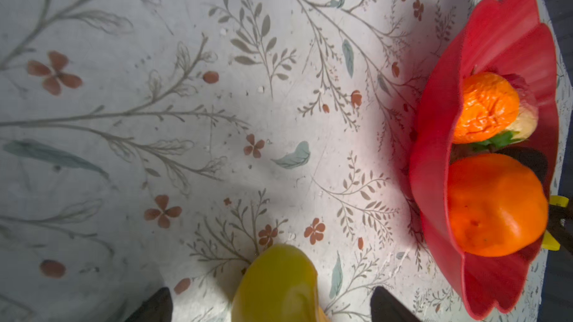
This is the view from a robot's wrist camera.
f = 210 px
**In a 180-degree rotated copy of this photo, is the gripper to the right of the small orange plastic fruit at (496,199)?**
Yes.

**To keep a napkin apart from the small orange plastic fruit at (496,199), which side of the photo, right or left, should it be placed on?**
Left.

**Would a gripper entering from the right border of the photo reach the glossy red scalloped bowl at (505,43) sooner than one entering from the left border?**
Yes.

